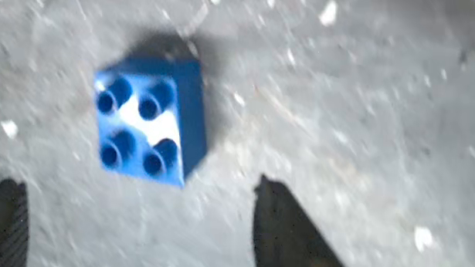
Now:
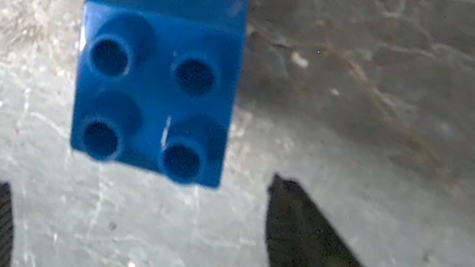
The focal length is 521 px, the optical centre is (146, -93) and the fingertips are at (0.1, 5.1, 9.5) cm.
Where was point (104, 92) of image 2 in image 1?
[113, 131]
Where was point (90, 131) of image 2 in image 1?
[105, 151]
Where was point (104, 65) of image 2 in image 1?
[103, 110]
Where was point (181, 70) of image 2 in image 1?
[140, 106]
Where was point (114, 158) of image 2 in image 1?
[139, 182]
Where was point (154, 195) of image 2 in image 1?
[174, 212]
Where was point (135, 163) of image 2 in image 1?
[154, 185]
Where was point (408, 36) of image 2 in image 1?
[299, 73]
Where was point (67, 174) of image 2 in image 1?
[122, 203]
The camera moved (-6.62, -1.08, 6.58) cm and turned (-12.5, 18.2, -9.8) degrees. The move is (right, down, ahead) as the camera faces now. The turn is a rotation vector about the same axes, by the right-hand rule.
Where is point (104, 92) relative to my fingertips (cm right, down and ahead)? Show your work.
Same point in image 1: (113, 131)
Lens distortion: small
Without the rotation = (113, 131) rotated by (12.5, -18.2, 9.8) degrees = (-84, -5)
Disparity in x = -84 − 104 = -188 px
Pixels from centre = -84 − 146 = -230 px
Depth = (focal length × move right − pixels from centre × move ahead) ÷ disparity = (521 × (-6.62) − (-230) × 6.58) ÷ (-188) = (-3449.02 − (-1513.4)) ÷ (-188) = -1935.62 ÷ (-188) = 10.3 cm
Right of the camera ≈ -0.8 cm
Down from the camera ≈ 3.4 cm
From the fingertips = (right, down, depth) − fingertips = (-0.8, 3.4, 10.3) − (0.1, 5.1, 9.5) = (-0.9, -1.7, 0.8) cm
Between the fingers? maybe
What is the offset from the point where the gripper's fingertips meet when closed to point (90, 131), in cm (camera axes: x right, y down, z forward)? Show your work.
Same point in image 1: (105, 151)
Lens distortion: small
Without the rotation = (105, 151) rotated by (12.5, -18.2, 9.8) degrees = (-95, 13)
Disparity in x = -95 − 90 = -185 px
Pixels from centre = -95 − 146 = -241 px
Depth = (focal length × move right − pixels from centre × move ahead) ÷ disparity = (521 × (-6.62) − (-241) × 6.58) ÷ (-185) = (-3449.02 − (-1585.78)) ÷ (-185) = -1863.24 ÷ (-185) = 10.1 cm
Right of the camera ≈ -1.1 cm
Down from the camera ≈ 4.1 cm
From the fingertips = (right, down, depth) − fingertips = (-1.1, 4.1, 10.1) − (0.1, 5.1, 9.5) = (-1.2, -1.0, 0.6) cm
Between the fingers? maybe
